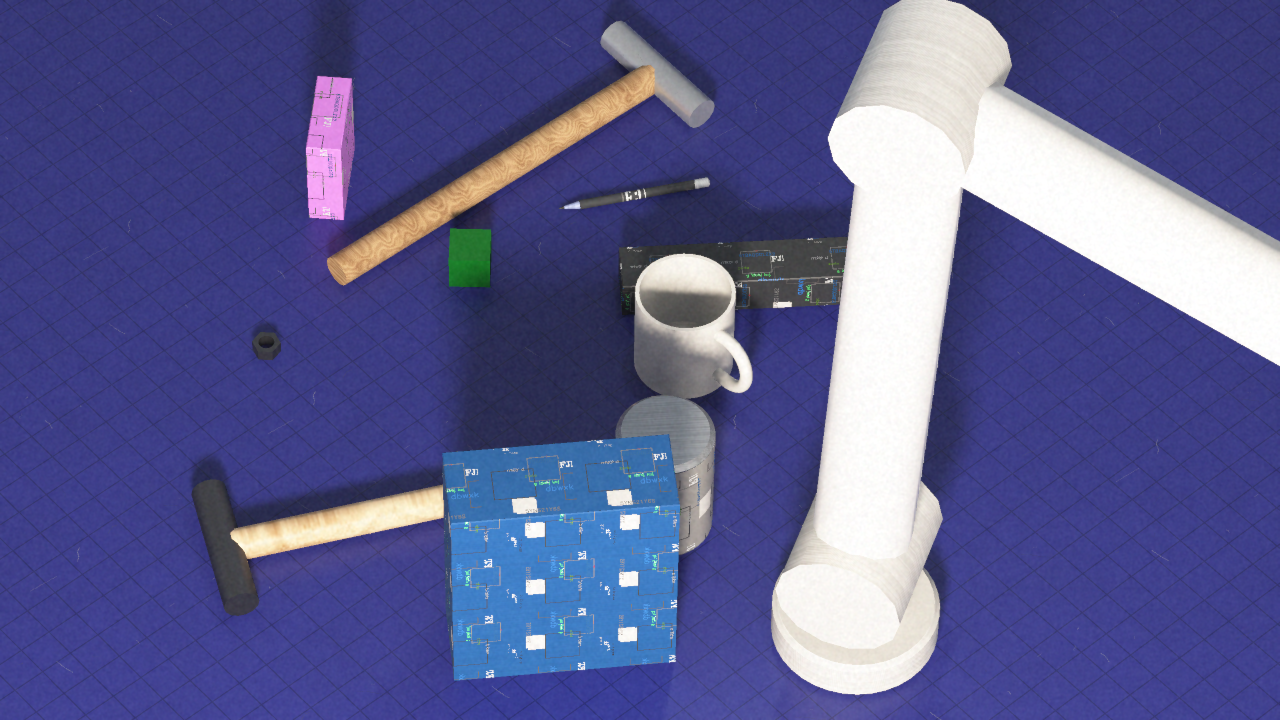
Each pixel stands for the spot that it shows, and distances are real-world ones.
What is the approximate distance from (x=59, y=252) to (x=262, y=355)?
0.195m

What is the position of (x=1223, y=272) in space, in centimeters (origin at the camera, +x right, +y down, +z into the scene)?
(38.4, -5.8, 380.4)

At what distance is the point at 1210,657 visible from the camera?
4.280m

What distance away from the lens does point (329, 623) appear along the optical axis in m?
4.289

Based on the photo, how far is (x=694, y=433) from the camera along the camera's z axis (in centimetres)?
426.6

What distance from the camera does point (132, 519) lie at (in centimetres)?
434.8

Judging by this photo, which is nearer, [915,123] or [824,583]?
[915,123]

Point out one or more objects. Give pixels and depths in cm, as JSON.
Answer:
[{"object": "box", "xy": [561, 556], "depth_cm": 415.3}, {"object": "cube", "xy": [470, 258], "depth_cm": 447.1}]

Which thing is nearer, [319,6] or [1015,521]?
[1015,521]

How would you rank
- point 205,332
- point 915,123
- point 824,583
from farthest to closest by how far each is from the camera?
point 205,332, point 824,583, point 915,123

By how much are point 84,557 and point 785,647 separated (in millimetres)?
531

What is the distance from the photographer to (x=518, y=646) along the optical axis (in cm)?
423.3

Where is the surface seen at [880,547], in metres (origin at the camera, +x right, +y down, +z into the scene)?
(0.173, 0.135, 4.155)

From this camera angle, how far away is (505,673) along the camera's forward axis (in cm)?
425.7

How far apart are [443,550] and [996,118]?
28.64 inches

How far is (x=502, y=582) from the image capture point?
4.169m

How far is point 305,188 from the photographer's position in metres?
4.555

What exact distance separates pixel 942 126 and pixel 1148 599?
671 millimetres
